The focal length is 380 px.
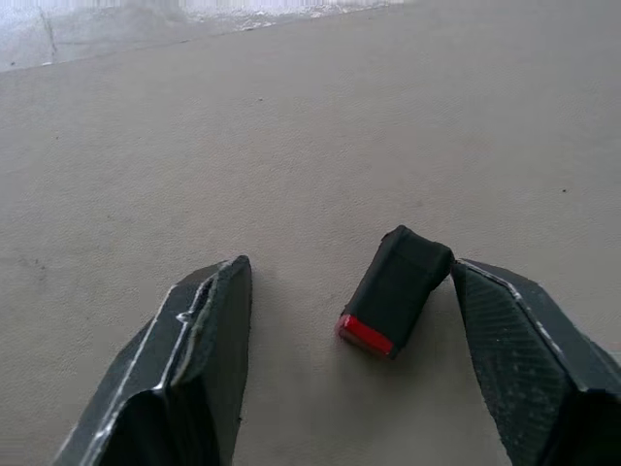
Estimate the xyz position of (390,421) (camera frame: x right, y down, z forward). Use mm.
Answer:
(21, 45, 91)

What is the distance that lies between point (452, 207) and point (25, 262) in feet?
0.404

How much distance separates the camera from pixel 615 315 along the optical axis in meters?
0.106

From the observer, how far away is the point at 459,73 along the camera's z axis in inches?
5.48

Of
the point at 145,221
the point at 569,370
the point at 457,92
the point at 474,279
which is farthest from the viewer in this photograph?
the point at 457,92

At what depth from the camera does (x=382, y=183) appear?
0.120 metres

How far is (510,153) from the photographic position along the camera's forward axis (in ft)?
0.415

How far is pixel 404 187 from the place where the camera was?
12.0 centimetres

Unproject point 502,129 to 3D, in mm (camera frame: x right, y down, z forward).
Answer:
(68, -36, 130)

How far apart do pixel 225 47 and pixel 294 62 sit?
0.086ft

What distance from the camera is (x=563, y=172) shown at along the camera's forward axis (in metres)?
0.124

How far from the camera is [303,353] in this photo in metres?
0.097

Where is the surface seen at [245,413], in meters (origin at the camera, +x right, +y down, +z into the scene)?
(-0.014, 0.042, 0.090)

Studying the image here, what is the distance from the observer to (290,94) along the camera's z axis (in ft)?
0.429

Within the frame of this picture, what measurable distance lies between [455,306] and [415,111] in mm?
68

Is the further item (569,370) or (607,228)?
(607,228)

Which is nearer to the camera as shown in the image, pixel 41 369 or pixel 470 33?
pixel 41 369

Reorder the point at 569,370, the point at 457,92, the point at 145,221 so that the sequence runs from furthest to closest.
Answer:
the point at 457,92
the point at 145,221
the point at 569,370

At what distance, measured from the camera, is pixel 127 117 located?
0.406 ft

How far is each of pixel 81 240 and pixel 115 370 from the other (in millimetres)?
59

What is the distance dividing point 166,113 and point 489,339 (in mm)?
114

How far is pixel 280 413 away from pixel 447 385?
42 mm
